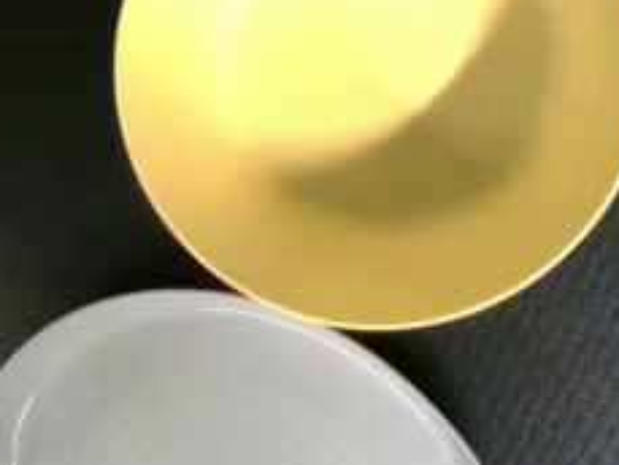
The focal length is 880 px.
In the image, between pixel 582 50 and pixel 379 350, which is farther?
pixel 379 350

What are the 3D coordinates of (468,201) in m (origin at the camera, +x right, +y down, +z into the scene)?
(0.041, -0.008, 0.243)

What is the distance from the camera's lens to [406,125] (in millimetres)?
249

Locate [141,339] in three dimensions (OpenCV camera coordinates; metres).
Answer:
(-0.054, 0.034, 0.278)

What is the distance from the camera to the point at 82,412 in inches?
11.51

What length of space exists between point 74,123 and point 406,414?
0.443ft

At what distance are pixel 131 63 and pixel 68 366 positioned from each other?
0.115 meters

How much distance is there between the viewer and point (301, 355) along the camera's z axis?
269 mm

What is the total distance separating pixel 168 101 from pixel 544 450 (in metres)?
0.148

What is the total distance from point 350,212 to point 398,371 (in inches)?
2.09

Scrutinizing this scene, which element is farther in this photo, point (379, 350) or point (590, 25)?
point (379, 350)

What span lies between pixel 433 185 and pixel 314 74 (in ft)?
0.147

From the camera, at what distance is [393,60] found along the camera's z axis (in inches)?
9.65

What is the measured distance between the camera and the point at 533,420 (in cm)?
26.7

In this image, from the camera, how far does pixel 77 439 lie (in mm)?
296

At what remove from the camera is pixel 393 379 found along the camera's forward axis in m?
0.258

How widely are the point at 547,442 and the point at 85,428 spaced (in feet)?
0.481

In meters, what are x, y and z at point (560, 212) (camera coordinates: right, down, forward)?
(0.056, -0.005, 0.214)

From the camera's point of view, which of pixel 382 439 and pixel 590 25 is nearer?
pixel 590 25

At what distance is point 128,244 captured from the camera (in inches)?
10.90

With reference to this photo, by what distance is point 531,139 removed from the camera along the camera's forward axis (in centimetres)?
23.7
